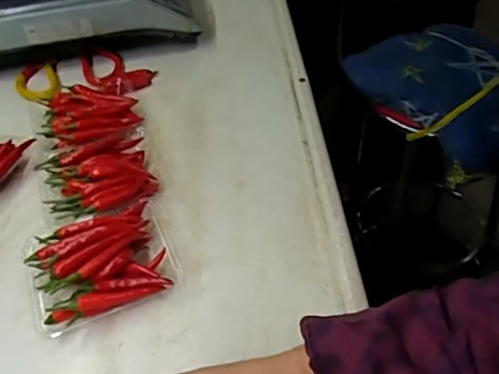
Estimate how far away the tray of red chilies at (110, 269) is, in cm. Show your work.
Endpoints: (31, 293), (164, 236)
Real size: about 13.3 cm
Size in pixels = sqrt((164 - 31)^2 + (293 - 236)^2) = 145 px
Focal length: about 550 px
Distance from the camera = focal length * real size / size in pixels = 550 * 13.3 / 145 = 50.4 cm
